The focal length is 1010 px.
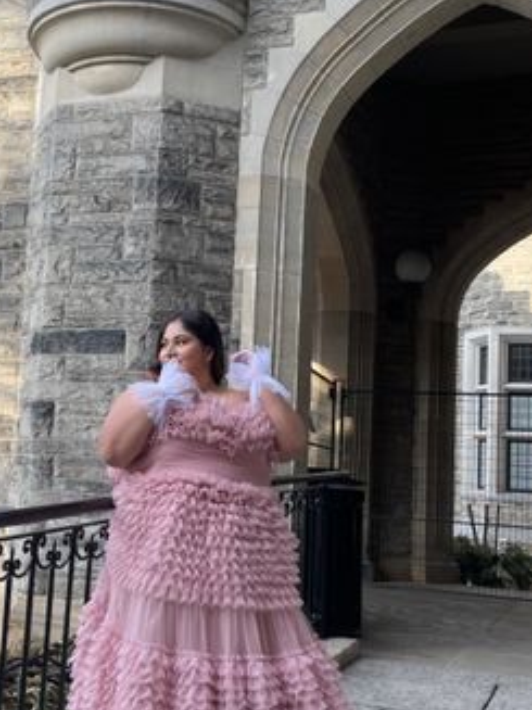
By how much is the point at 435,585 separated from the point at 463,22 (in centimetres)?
473

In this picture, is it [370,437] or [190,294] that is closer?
[190,294]

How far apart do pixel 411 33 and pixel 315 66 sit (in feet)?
1.81

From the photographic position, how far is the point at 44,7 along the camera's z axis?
571 cm

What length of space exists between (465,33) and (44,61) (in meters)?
4.03

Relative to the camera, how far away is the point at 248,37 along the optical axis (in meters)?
5.82

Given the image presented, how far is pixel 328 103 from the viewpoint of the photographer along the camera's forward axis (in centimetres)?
571

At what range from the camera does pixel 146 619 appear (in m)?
2.31

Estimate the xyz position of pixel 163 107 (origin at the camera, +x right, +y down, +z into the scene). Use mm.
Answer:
(-571, -1381, 5618)

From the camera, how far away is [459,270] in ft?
32.0

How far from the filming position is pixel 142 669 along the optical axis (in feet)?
7.43

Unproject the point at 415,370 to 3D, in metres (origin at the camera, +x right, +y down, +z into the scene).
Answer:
(1.39, 0.14, 9.63)

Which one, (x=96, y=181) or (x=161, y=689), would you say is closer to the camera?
(x=161, y=689)

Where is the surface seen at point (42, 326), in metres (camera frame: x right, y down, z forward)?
(-1.26, -0.16, 5.62)

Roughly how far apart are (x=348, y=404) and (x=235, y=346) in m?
3.77

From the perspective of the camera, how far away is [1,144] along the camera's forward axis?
21.1ft

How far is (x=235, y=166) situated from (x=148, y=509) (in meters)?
3.66

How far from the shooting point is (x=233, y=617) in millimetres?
2347

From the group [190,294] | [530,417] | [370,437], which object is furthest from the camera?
[530,417]

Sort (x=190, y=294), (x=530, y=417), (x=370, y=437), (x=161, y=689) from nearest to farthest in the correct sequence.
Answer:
(x=161, y=689), (x=190, y=294), (x=370, y=437), (x=530, y=417)

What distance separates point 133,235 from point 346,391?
13.5 ft

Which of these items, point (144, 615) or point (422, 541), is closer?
point (144, 615)

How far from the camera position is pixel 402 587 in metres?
8.54
